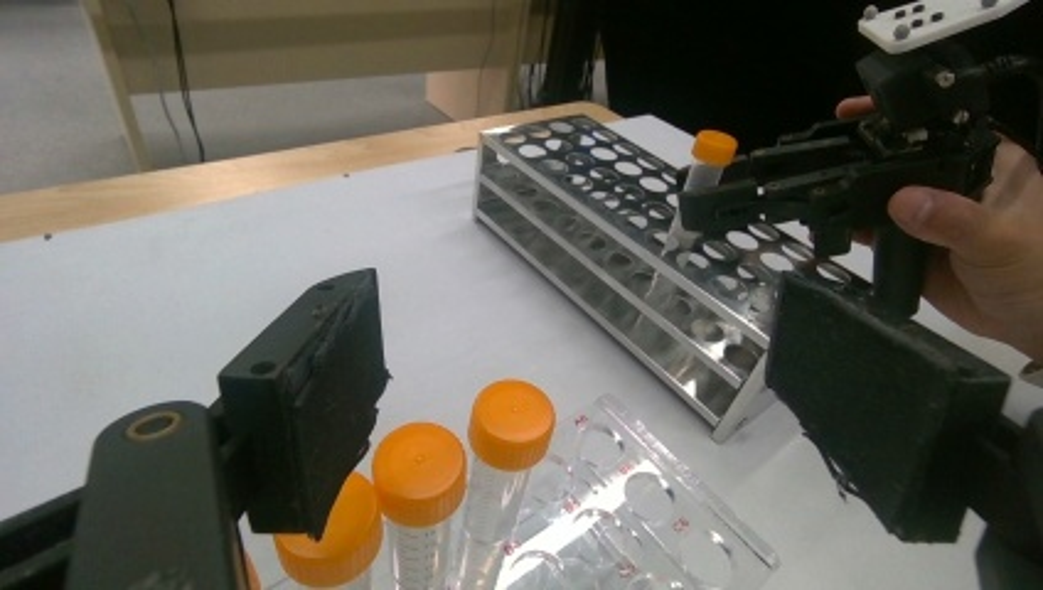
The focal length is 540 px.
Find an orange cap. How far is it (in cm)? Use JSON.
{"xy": [512, 411], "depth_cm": 13.0}
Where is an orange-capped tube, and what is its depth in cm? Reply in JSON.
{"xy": [419, 458], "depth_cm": 11.8}
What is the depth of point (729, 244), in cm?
30.2
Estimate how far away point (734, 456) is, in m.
0.280
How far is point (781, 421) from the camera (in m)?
0.303
